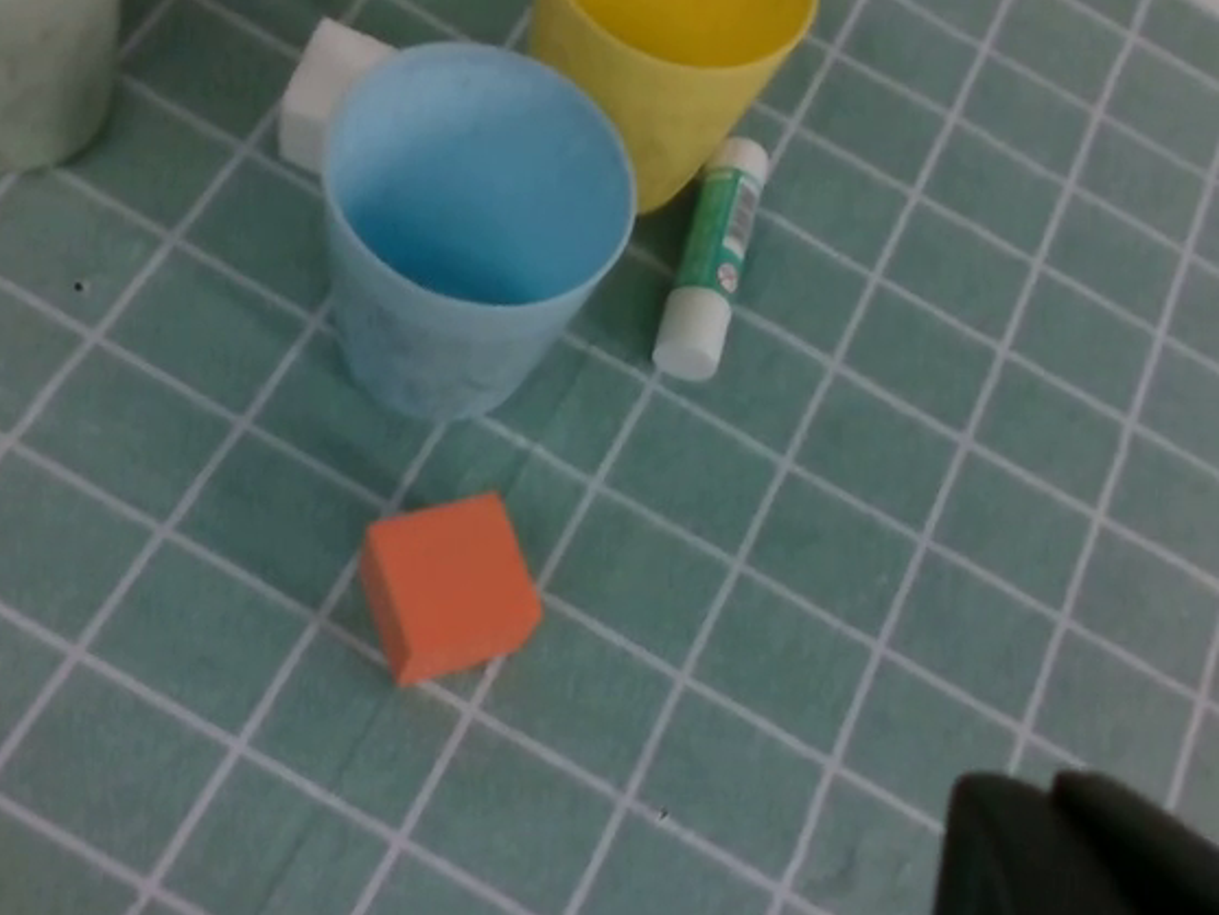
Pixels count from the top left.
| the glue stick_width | 1.9 cm |
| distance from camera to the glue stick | 42.2 cm |
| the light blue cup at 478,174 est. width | 7.4 cm |
